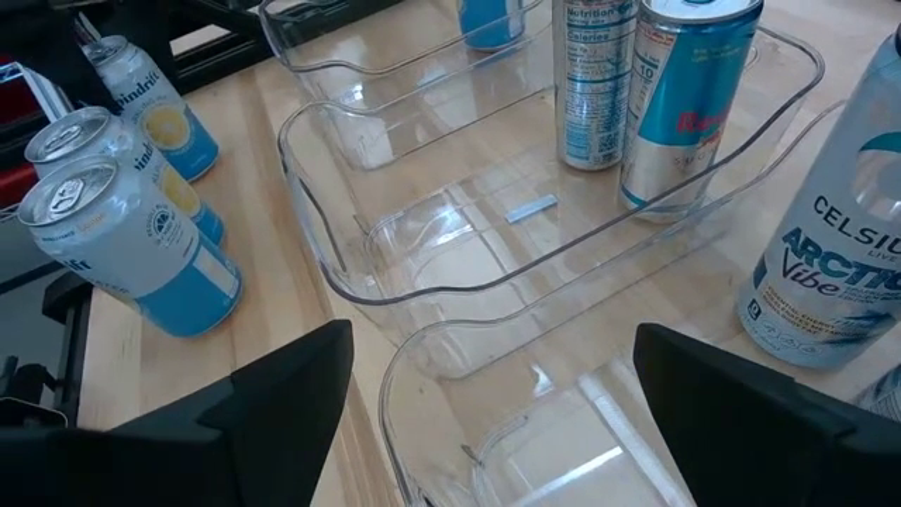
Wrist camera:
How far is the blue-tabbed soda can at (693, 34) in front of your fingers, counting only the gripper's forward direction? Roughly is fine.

approximately 13 cm

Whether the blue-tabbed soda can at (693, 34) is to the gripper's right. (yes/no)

yes

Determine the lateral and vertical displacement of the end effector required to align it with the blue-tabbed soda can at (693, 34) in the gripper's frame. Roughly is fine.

10 cm to the right / 8 cm up

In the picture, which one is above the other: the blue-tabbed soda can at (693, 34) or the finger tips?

the blue-tabbed soda can at (693, 34)

